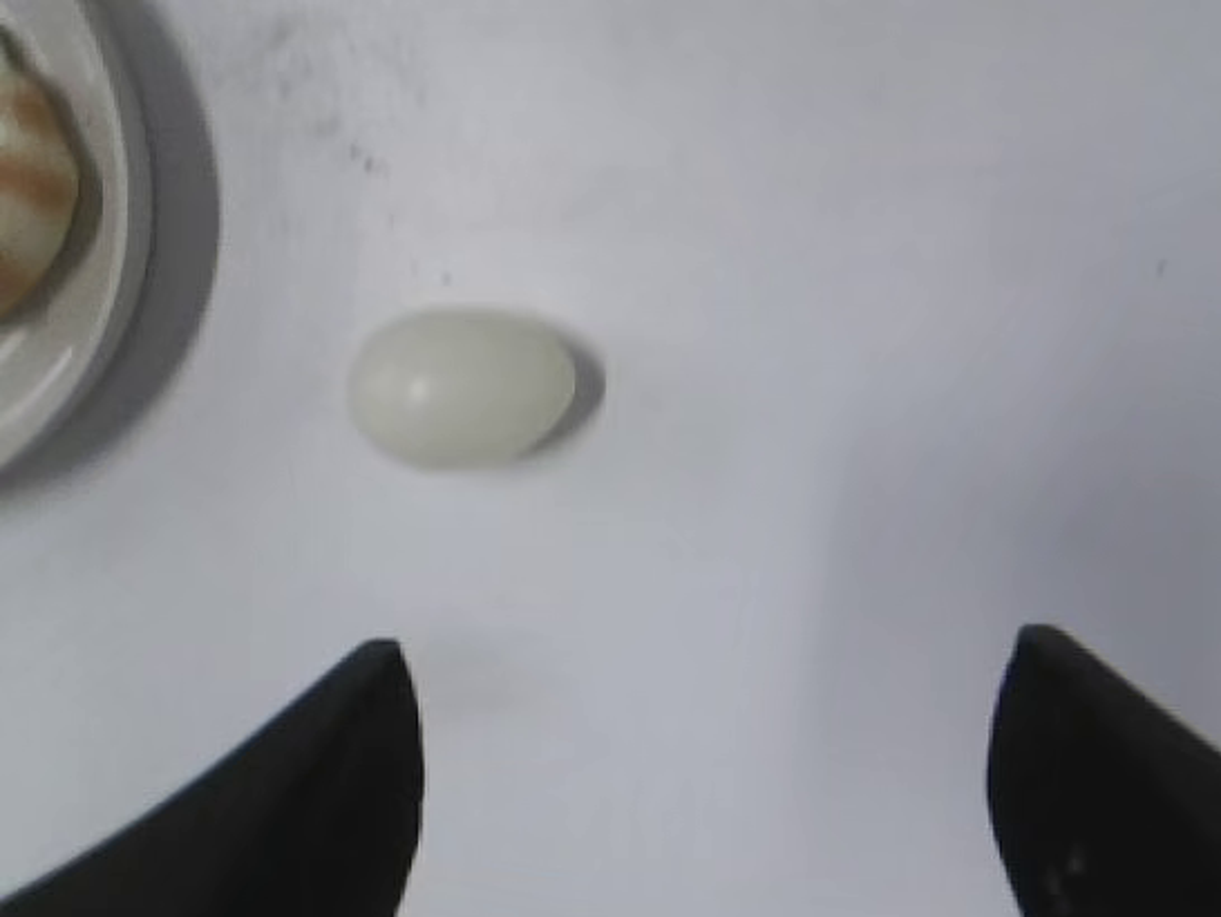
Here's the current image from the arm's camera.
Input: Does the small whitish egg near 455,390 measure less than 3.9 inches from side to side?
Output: Yes
